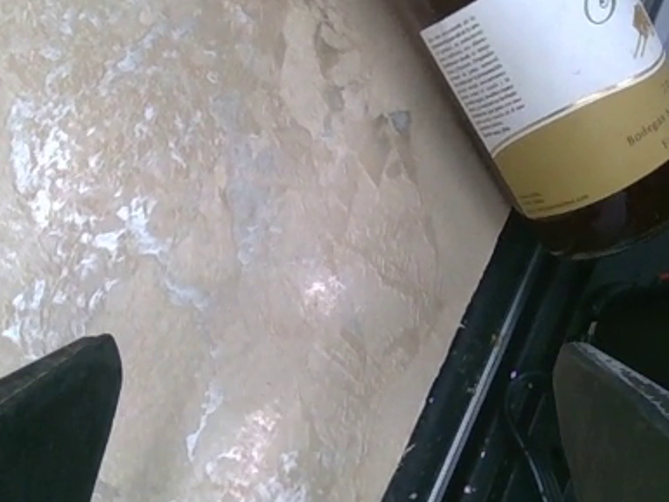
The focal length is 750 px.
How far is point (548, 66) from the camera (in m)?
0.249
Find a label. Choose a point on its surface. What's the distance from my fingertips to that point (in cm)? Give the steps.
Where the fingertips would meet: pixel (335, 357), depth ~ 14.8 cm
Label: pixel (549, 54), depth ~ 24.8 cm
Forward = object depth - fingertip depth = 24.8 - 14.8 = 10.0 cm
Right of the fingertips ~ 6.6 cm
Down from the fingertips ~ -8.3 cm
Total distance = sqrt(forward**2 + right**2 + down**2) = sqrt(10.0**2 + 6.6**2 + (-8.3)**2) = 14.6 cm
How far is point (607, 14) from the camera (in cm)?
24.9
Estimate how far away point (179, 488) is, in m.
0.233
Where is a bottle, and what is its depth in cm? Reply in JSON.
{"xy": [523, 7], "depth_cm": 24.5}
